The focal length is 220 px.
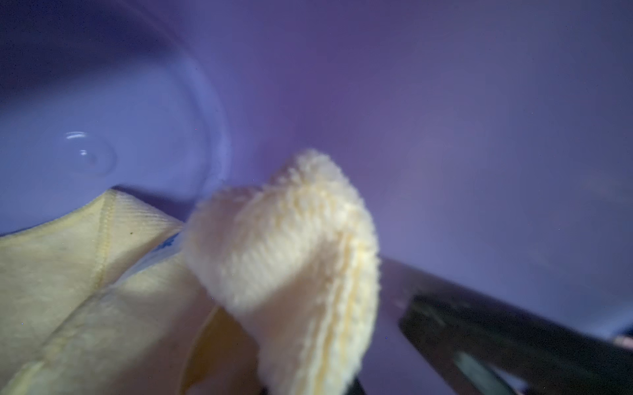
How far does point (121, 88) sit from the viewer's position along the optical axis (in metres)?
0.129

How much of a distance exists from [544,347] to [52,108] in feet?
0.735

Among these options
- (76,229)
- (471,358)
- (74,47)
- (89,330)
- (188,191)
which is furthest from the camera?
(188,191)

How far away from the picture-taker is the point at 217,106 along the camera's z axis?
0.159 m

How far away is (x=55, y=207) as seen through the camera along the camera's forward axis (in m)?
0.138

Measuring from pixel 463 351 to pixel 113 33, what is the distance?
200mm

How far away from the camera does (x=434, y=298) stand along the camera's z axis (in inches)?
2.86

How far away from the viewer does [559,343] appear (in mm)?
62

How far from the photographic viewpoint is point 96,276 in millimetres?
122

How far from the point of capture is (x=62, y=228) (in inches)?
5.37

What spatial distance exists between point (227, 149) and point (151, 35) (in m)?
0.076

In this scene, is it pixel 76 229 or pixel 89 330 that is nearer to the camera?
pixel 89 330

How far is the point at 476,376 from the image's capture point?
67 mm

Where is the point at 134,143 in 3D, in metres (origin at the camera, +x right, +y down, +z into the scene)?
(-0.115, -0.031, 0.145)

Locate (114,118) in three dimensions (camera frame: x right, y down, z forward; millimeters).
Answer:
(-118, -42, 133)

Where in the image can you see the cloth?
(291, 247)

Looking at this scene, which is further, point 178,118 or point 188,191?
point 188,191
